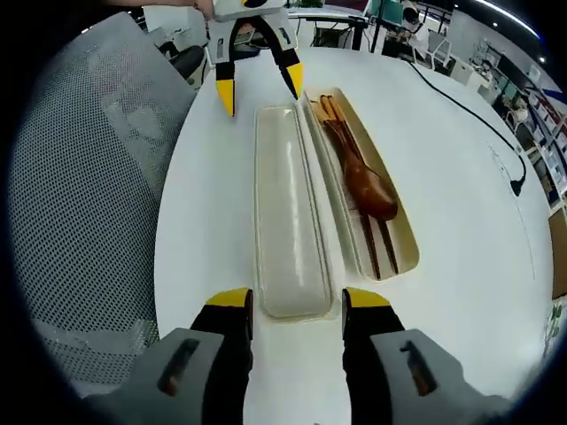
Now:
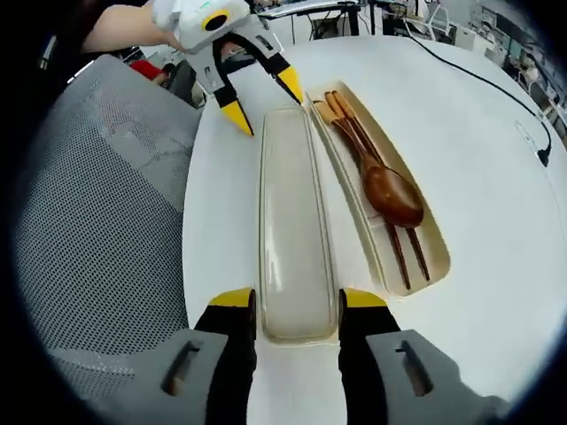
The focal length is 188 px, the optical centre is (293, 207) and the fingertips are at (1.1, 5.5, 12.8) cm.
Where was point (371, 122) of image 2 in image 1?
[359, 128]
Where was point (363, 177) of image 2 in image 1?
[346, 173]
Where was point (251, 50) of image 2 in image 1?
[270, 39]
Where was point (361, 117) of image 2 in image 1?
[350, 122]
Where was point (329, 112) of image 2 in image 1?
[322, 112]
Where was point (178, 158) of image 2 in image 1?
[166, 132]
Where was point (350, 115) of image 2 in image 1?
[341, 119]
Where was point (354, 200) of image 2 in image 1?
[337, 192]
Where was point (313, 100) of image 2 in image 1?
[309, 99]
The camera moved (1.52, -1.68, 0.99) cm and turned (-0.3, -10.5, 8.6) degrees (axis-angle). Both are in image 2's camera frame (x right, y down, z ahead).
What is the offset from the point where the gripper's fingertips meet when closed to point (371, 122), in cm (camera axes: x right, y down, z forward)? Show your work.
Same point in image 1: (359, 128)
Lens distortion: too large to triangulate
Depth ~ 15.9 cm
Right of the camera ~ 7.7 cm
Down from the camera ~ -8.4 cm
Offset = (right, down, depth) - fingertips = (7.7, -8.4, 15.9) - (1.1, 5.5, 12.8) = (6.6, -13.9, 3.1) cm
Between the fingers? no
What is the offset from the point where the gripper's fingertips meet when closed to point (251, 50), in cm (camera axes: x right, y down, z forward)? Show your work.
Same point in image 1: (270, 39)
Lens distortion: too large to triangulate
Depth ~ 15.4 cm
Right of the camera ~ -4.8 cm
Down from the camera ~ -18.1 cm
Offset = (right, down, depth) - fingertips = (-4.8, -18.1, 15.4) - (1.1, 5.5, 12.8) = (-5.9, -23.6, 2.6) cm
Between the fingers? no
